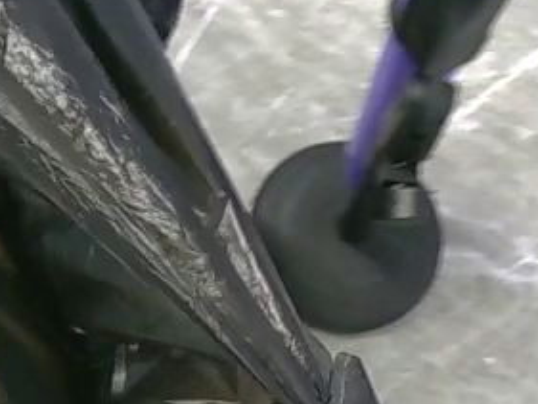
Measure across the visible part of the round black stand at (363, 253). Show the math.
Real span ≈ 11.2 cm
Edge pixels: (311, 148), (395, 318)
Span in pixels = √((395 − 311)² + (318 − 148)²) = 190 px
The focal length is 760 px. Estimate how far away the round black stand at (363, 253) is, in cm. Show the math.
Distance from the camera = focal length × real span ÷ span in pixels = 760 × 11.2 ÷ 190 = 44.8 cm
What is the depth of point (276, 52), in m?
0.468
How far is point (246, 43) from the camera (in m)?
0.466
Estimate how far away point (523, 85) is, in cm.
49.4
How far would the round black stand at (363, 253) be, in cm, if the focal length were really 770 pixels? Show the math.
Distance from the camera = focal length × real span ÷ span in pixels = 770 × 11.2 ÷ 190 = 45.4 cm
